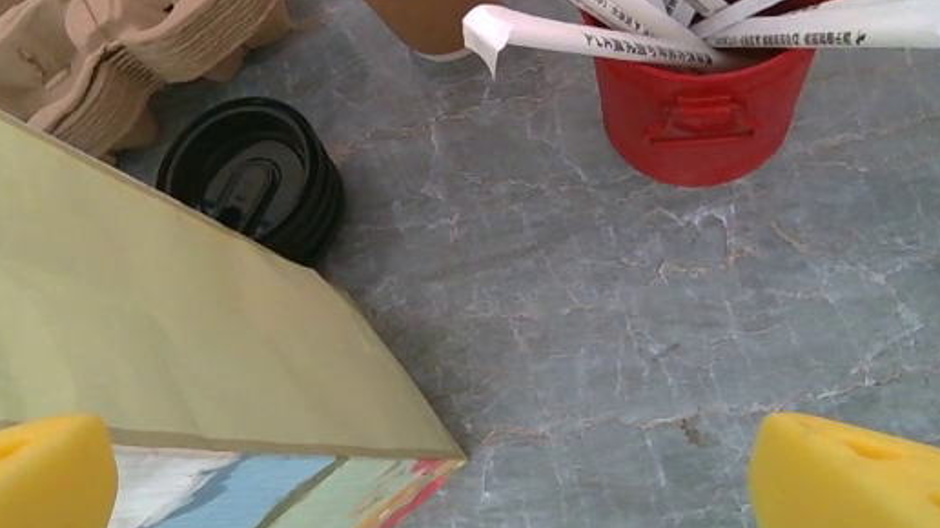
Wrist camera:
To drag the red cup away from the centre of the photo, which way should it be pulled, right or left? right
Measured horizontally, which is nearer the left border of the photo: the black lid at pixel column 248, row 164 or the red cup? the black lid
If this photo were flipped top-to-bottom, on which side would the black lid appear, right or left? left
